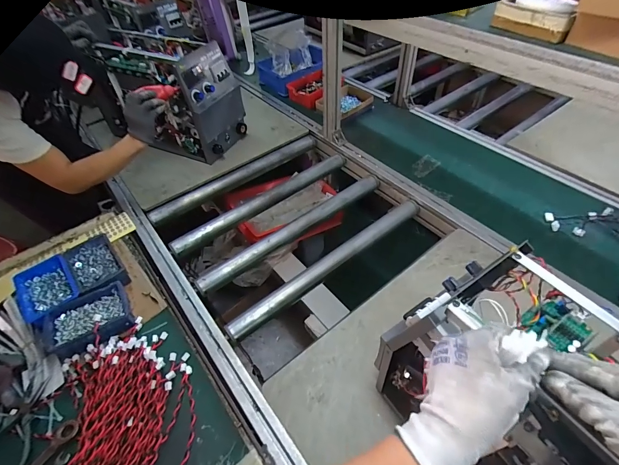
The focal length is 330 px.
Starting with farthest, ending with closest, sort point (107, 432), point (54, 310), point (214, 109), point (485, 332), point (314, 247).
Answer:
point (314, 247)
point (214, 109)
point (54, 310)
point (107, 432)
point (485, 332)

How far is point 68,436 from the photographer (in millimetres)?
541

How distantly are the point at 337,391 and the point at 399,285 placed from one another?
0.838ft

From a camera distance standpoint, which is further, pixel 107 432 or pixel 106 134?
pixel 106 134

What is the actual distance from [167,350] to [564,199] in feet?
3.36

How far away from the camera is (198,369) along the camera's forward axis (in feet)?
2.02

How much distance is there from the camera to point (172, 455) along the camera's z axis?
0.52 m

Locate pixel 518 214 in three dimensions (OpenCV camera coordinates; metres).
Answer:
(0.544, -0.047, 0.862)

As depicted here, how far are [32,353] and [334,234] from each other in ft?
3.90

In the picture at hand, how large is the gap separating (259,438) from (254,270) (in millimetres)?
610

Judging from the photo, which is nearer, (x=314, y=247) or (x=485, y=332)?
(x=485, y=332)

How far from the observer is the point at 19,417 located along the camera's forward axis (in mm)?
578

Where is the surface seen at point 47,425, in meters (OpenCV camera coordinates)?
(-0.455, 0.334, 0.573)

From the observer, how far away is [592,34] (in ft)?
1.73

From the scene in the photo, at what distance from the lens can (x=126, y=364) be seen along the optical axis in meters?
0.60

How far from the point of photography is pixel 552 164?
38.66 inches

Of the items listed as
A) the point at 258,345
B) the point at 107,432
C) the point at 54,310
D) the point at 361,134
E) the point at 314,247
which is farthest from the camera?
the point at 314,247

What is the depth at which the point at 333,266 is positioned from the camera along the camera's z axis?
0.82m

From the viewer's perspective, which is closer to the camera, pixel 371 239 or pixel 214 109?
pixel 371 239

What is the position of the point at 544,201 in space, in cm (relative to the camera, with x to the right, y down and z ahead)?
(62.4, -8.2, 87.8)

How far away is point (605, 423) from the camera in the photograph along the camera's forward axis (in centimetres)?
24.4

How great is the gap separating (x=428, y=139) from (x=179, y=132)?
85.1 cm

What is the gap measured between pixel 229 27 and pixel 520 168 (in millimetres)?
1481
